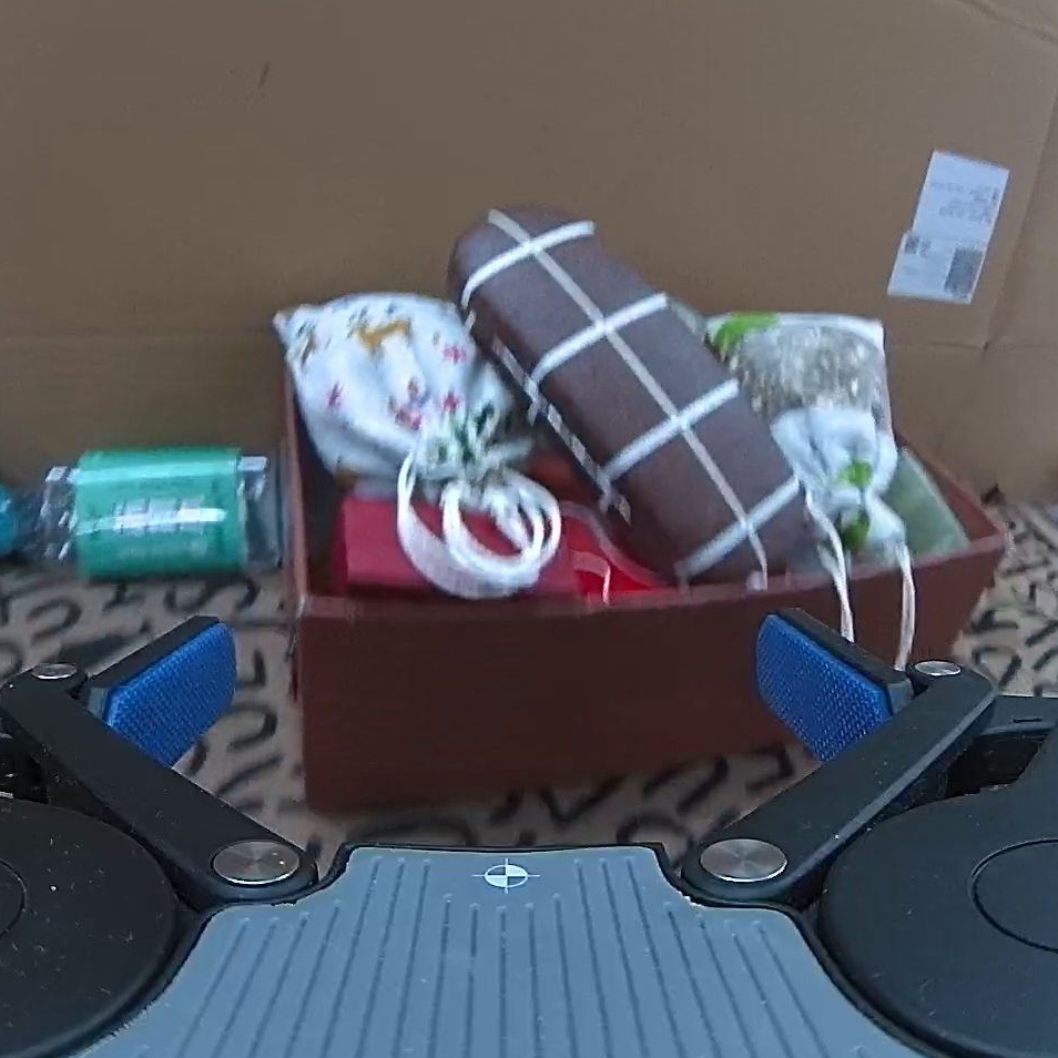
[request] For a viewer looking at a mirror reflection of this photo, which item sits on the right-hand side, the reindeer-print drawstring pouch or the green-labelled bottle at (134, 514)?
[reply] The green-labelled bottle.
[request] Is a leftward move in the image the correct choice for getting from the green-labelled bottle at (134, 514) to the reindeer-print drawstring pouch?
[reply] No.
